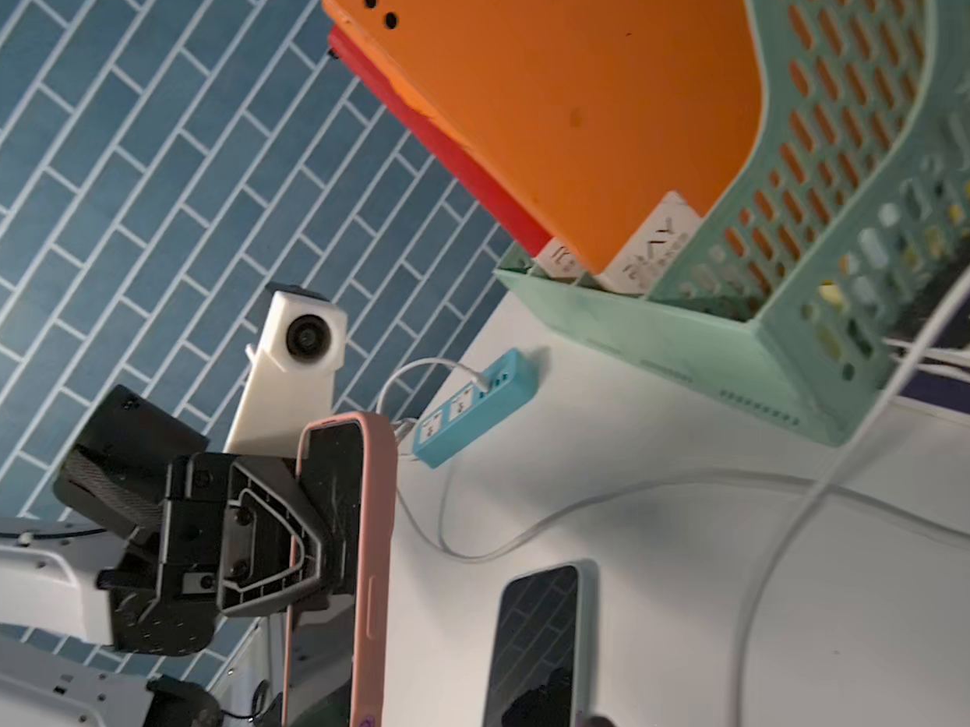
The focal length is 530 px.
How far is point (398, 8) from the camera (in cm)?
28.8
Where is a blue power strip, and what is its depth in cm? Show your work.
Pixel: (473, 411)
Opposite edges: (415, 455), (532, 365)
Apparent span = √((532 - 415)² + (455 - 365)²) = 148 px
Real span ≈ 15.5 cm
Depth = focal length · real span / apparent span = 530 · 15.5 / 148 = 55.5 cm
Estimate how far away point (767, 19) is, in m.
0.262
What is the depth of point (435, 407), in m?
0.634
